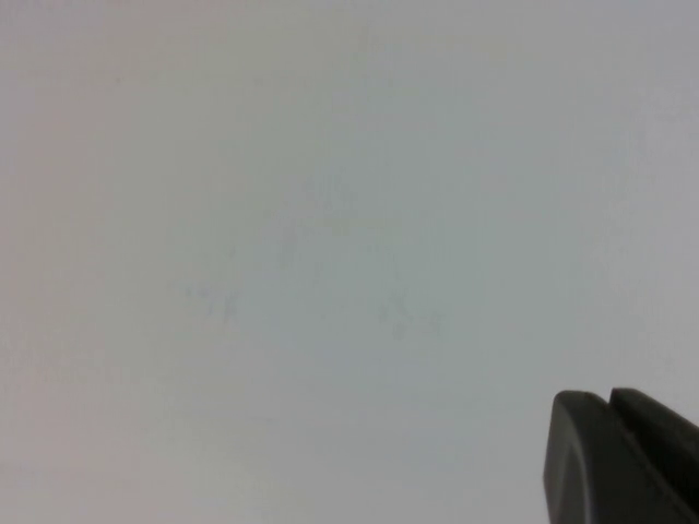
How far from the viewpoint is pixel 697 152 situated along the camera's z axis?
1.890 feet

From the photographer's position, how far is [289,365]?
64.8 centimetres

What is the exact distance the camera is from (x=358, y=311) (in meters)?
0.632

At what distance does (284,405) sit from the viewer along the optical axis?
653 millimetres

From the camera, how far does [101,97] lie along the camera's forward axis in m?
0.650

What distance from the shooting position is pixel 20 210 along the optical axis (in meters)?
0.670

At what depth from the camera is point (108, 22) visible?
643 millimetres

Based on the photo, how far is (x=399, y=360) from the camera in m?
0.629
